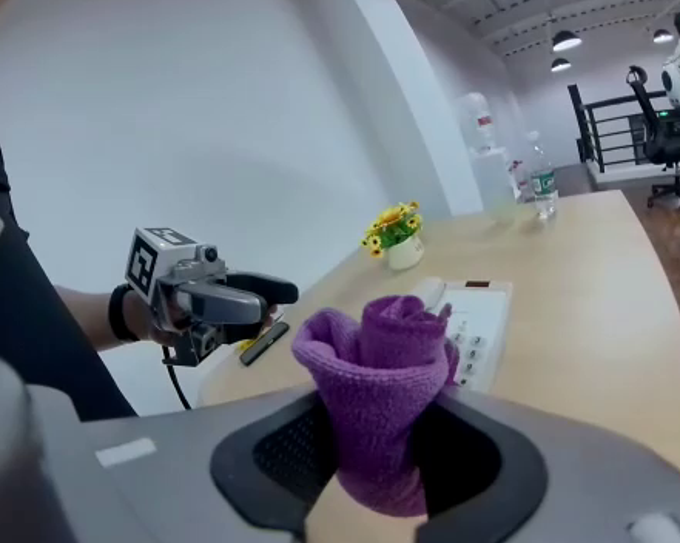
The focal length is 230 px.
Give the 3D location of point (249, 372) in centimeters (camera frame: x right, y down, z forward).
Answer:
(-24.9, 26.7, 59.4)

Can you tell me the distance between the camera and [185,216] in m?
0.719

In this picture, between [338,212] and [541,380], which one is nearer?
[541,380]

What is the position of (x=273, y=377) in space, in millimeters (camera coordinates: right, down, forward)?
(-159, 243, 519)

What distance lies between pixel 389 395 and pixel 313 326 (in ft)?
0.155

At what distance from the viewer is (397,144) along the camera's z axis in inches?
46.57

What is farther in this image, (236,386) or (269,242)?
(269,242)

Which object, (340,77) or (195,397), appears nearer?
(195,397)

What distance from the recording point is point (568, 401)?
0.503 ft

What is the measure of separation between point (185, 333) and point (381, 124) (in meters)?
1.353

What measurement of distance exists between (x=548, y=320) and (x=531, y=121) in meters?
6.097

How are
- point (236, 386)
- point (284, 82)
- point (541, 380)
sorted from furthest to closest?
point (284, 82) → point (236, 386) → point (541, 380)

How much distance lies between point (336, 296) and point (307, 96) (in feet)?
3.152

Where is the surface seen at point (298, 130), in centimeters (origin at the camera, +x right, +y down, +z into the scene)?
(-20.2, -62.1, 95.2)

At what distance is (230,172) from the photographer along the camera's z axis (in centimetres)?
80.0

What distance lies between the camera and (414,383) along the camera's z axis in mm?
71

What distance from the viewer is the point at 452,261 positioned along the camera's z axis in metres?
0.548

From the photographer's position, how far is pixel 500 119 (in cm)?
312.9

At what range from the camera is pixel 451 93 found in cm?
243.8

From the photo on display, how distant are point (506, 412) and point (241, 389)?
619 millimetres

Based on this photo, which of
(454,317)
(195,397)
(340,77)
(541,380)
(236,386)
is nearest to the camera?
(541,380)

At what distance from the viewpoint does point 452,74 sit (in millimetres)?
2607

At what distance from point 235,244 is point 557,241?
947mm
